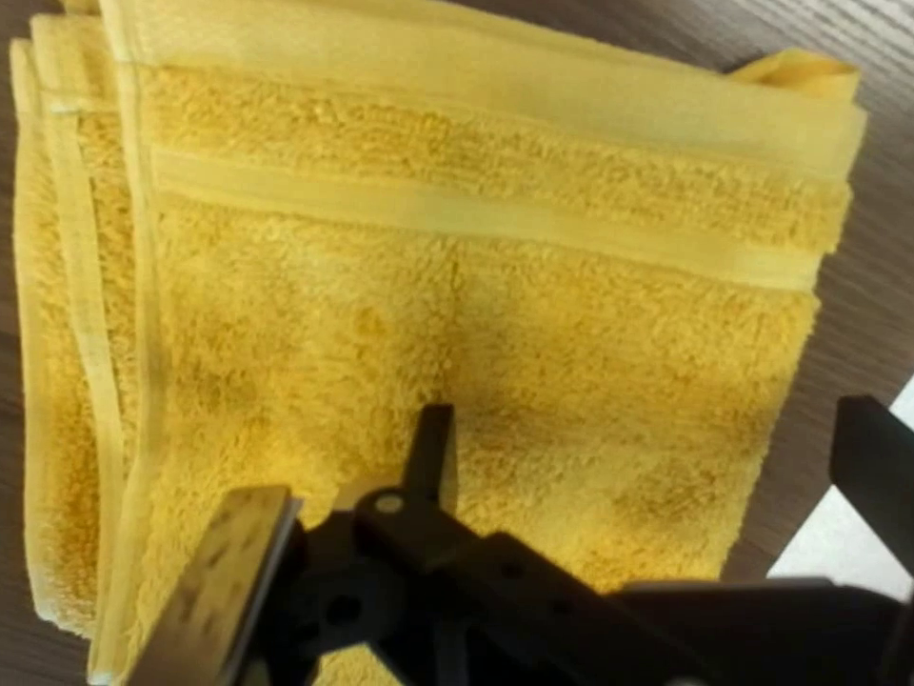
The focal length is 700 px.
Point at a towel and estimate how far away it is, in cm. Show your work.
Position in the image: (510, 325)
Opposite edges: (22, 344), (812, 327)
Apparent size = √((812 - 22)² + (344 - 327)²) = 790 px
Real size ≈ 17.8 cm
Depth = focal length × real size / apparent size = 700 × 17.8 / 790 = 15.8 cm
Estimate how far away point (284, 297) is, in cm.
15.0
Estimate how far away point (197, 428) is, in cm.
15.8
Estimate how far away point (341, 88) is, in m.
0.141
